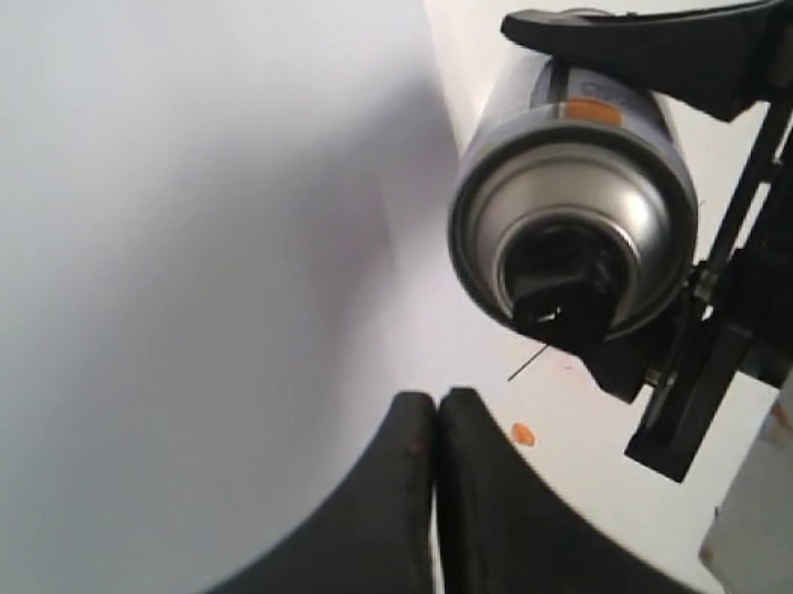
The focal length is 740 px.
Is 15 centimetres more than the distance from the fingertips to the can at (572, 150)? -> Yes.
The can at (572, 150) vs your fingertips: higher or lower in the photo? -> Higher.
